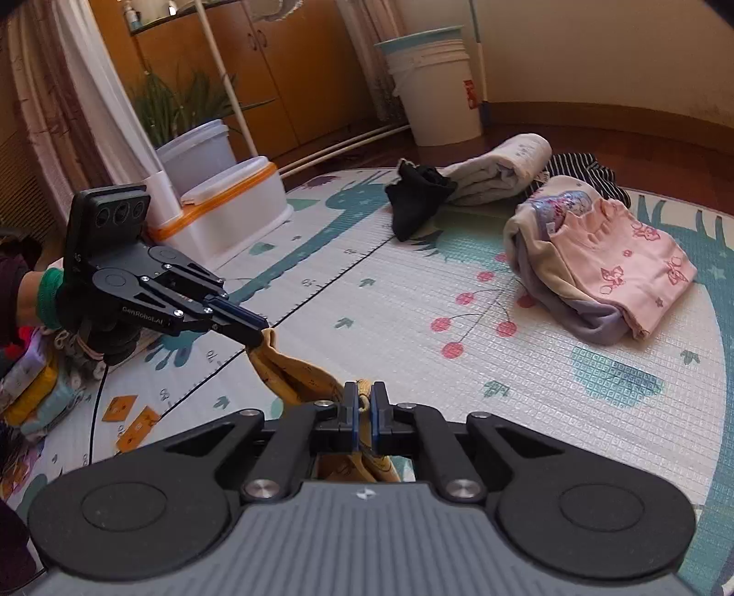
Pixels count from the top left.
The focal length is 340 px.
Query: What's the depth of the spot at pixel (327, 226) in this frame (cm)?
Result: 77.4cm.
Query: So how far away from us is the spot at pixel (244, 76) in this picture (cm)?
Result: 121.0cm.
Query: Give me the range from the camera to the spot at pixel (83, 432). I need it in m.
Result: 0.440m.
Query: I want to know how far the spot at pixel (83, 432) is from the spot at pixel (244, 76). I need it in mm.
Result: 1488mm.
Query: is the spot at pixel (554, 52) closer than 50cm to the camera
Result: Nope.
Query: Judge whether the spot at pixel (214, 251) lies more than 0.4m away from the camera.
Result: Yep.
